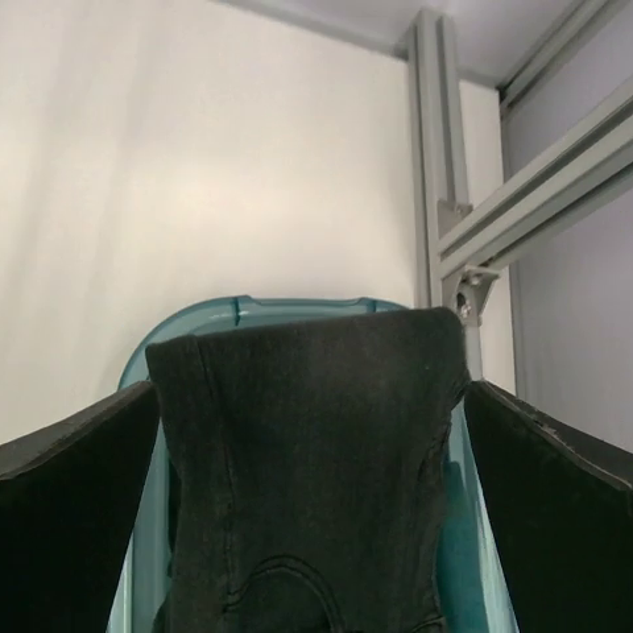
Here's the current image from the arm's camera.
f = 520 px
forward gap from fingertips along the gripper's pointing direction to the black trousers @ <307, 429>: 0.067 m
